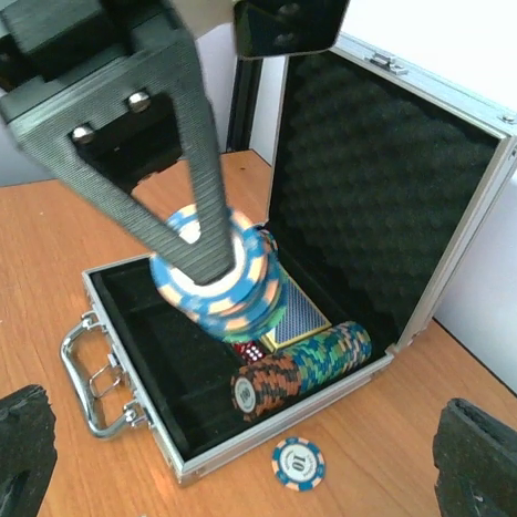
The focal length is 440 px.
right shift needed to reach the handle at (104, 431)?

No.

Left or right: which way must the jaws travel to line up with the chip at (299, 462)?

Right.

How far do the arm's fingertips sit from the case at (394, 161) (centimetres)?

26.0cm.

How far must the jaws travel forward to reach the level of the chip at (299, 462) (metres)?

0.149m.

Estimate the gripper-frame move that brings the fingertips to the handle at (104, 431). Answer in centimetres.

10.2cm to the left / 17.4cm down / 14.5cm forward.

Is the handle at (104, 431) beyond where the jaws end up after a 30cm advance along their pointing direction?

No.

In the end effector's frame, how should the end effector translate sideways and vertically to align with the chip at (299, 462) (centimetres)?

3.9cm to the right / 21.0cm down.

